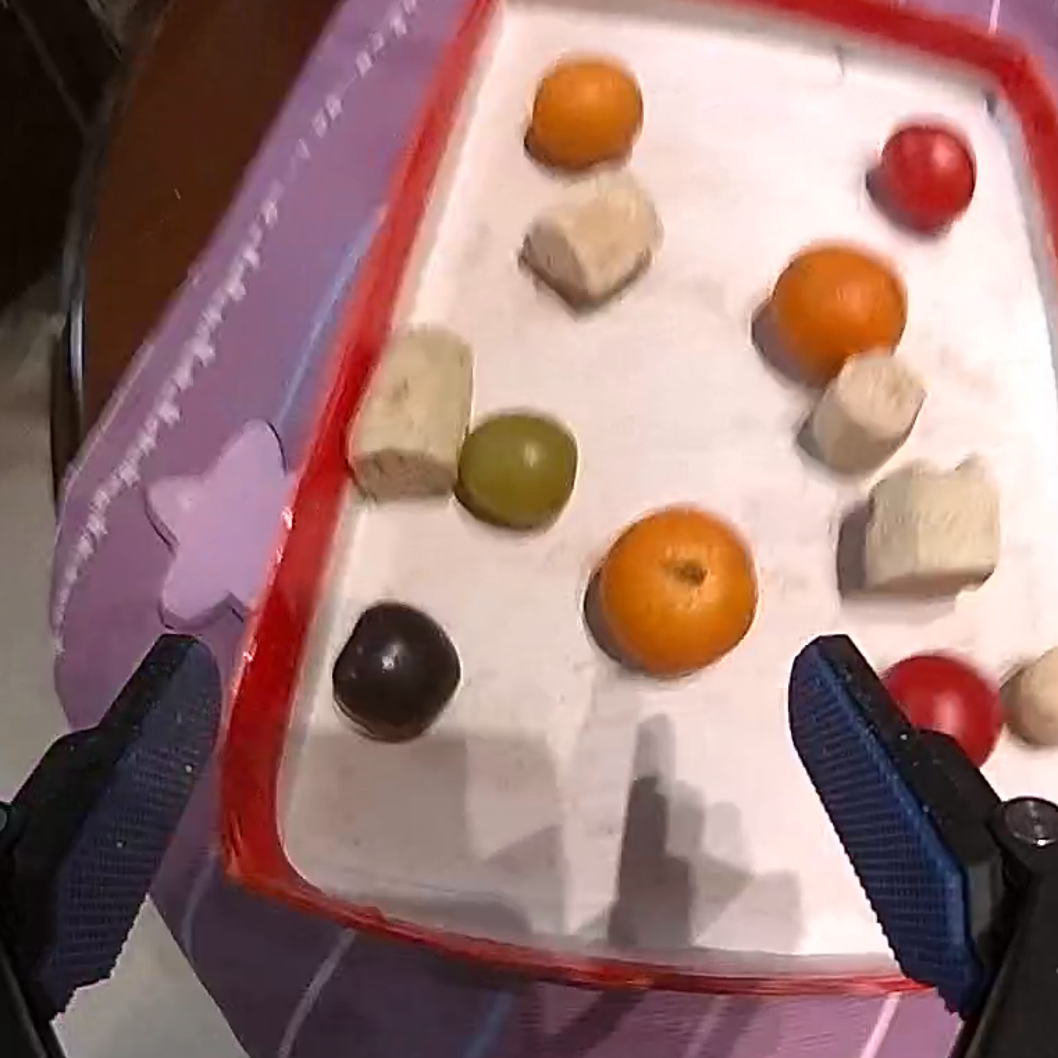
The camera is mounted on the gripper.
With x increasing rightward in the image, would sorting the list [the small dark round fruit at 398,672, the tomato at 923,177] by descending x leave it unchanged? no
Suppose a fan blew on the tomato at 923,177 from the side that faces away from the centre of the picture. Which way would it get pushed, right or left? left
